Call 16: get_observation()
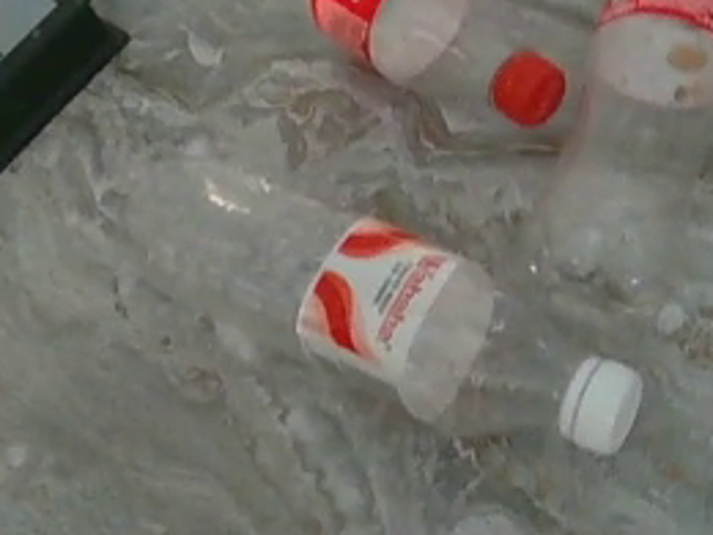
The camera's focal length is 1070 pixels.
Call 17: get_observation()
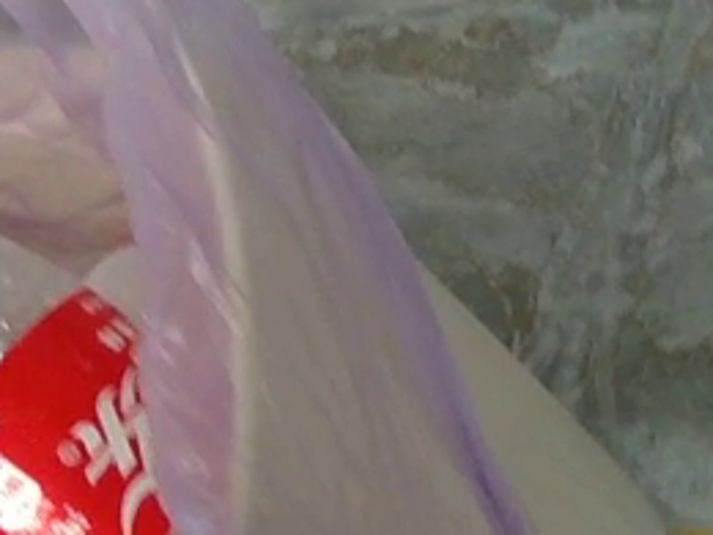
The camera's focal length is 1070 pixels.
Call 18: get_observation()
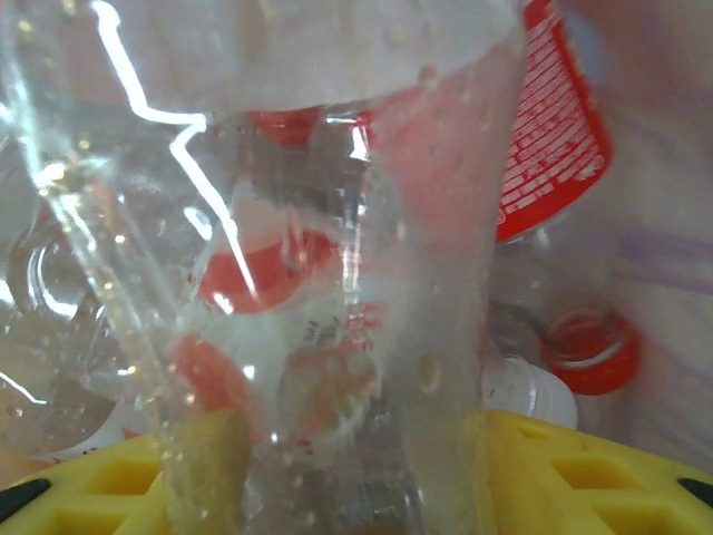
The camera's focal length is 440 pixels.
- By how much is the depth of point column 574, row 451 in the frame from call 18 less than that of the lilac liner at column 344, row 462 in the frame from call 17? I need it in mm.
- 56 mm
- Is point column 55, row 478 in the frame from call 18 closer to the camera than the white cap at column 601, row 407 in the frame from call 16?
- yep
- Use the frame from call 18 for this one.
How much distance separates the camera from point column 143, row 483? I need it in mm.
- approximately 71 mm
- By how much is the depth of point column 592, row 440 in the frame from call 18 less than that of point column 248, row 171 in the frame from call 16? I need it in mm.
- 463 mm
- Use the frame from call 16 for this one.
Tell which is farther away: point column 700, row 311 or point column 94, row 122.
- point column 94, row 122
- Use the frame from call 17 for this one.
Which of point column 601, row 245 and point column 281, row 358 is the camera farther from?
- point column 601, row 245
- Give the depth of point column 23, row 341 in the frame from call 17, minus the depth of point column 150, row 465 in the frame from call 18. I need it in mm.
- 129 mm
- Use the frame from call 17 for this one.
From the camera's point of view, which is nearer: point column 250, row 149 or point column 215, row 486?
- point column 215, row 486
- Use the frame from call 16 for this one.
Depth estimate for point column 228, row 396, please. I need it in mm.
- approximately 475 mm
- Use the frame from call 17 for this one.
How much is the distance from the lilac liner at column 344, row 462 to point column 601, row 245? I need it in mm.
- approximately 328 mm
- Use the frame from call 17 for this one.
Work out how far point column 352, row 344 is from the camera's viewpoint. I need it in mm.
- approximately 137 mm
